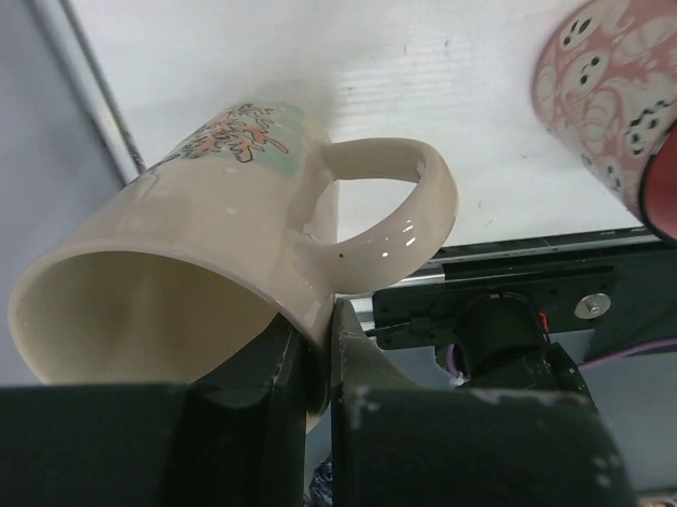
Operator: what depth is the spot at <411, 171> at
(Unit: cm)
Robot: 14.1 centimetres.
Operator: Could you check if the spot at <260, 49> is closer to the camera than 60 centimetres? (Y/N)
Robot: Y.
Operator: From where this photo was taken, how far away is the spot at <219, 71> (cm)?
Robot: 24.8 centimetres.
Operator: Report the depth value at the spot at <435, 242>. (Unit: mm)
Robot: 117 millimetres.
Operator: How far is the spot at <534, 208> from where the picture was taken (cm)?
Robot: 30.8 centimetres.
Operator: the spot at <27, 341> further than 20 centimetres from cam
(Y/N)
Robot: N.
